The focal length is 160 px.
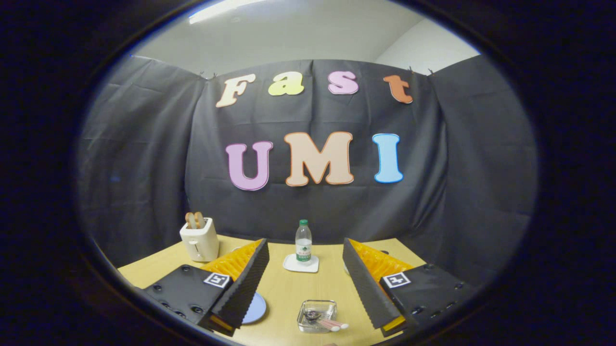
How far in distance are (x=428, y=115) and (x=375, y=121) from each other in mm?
423

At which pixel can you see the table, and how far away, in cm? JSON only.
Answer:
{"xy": [284, 288], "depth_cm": 40.4}

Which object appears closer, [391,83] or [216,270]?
[216,270]

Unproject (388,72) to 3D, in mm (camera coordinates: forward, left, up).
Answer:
(785, -562, 902)

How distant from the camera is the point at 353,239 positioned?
0.816 metres

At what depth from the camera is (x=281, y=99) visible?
850mm

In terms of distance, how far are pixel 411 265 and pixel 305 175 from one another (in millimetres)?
731

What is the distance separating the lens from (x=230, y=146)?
855 millimetres

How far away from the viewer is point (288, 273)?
499 mm

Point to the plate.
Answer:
(256, 309)

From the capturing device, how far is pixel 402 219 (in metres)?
0.790

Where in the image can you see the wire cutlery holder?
(316, 316)

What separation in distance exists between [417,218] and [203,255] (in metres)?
1.142

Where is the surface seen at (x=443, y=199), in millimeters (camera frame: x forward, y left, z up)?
(741, -848, -147)

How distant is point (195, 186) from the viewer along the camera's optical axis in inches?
33.85

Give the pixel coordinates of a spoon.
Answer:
(334,325)

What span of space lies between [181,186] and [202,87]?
0.953 m

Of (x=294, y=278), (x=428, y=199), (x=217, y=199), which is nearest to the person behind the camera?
(x=294, y=278)

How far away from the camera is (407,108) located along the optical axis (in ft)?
2.549

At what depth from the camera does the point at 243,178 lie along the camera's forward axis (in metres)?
0.848

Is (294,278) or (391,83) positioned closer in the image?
(294,278)
